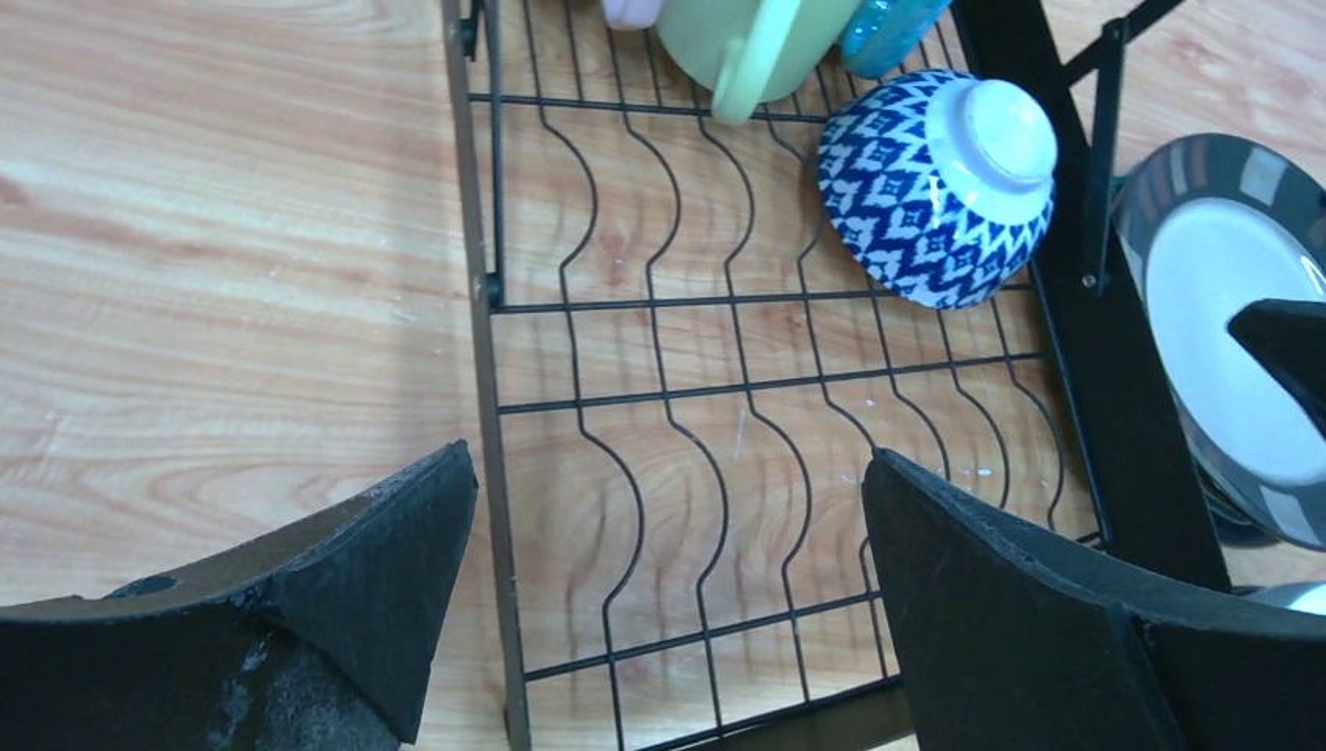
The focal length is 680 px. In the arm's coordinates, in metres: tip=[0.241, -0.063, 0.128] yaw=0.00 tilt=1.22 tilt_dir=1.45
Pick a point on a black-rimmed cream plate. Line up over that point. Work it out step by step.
Black-rimmed cream plate: pixel (1217, 210)
Where the gripper would land: (570, 518)
Gap right in the picture ≈ 0.341 m
Gap up in the picture ≈ 0.177 m
Picture right, in the arm's axes = (cos(yaw), sin(yaw)) = (cos(0.00), sin(0.00)) = (1.000, 0.000)
Picture up, in the arm's axes = (-sin(yaw), cos(yaw)) = (0.000, 1.000)
Move = gap right × picture right + gap up × picture up = 0.341 × (1.000, 0.000) + 0.177 × (0.000, 1.000) = (0.341, 0.177) m
New position = tip + move = (0.241, -0.063) + (0.341, 0.177) = (0.582, 0.114) m
Length of the move = √(0.341² + 0.177²) = 0.384 m
Lined up to begin with (within 0.02 m)? 0.384 ≥ 0.02, so no
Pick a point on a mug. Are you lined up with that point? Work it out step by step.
Mug: pixel (748, 46)
Where the gripper would land: (570, 518)
Gap right in the picture ≈ 0.040 m
Gap up in the picture ≈ 0.160 m
Picture right, in the arm's axes = (cos(yaw), sin(yaw)) = (cos(0.00), sin(0.00)) = (1.000, 0.000)
Picture up, in the arm's axes = (-sin(yaw), cos(yaw)) = (0.000, 1.000)
Move = gap right × picture right + gap up × picture up = 0.040 × (1.000, 0.000) + 0.160 × (0.000, 1.000) = (0.040, 0.160) m
New position = tip + move = (0.241, -0.063) + (0.040, 0.160) = (0.281, 0.097) m
Length of the move = √(0.040² + 0.160²) = 0.165 m
Lined up (within 0.02 m)? 0.165 ≥ 0.02, so no
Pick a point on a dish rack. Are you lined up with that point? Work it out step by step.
Dish rack: pixel (706, 368)
Where the gripper would land: (570, 518)
Gap right in the picture ≈ 0.056 m
Gap up in the picture ≈ 0.066 m
Picture right, in the arm's axes = (cos(yaw), sin(yaw)) = (cos(0.00), sin(0.00)) = (1.000, 0.000)
Picture up, in the arm's axes = (-sin(yaw), cos(yaw)) = (0.000, 1.000)
Move = gap right × picture right + gap up × picture up = 0.056 × (1.000, 0.000) + 0.066 × (0.000, 1.000) = (0.056, 0.066) m
New position = tip + move = (0.241, -0.063) + (0.056, 0.066) = (0.297, 0.003) m
Length of the move = √(0.056² + 0.066²) = 0.087 m
Lined up (within 0.02 m)? 0.087 ≥ 0.02, so no
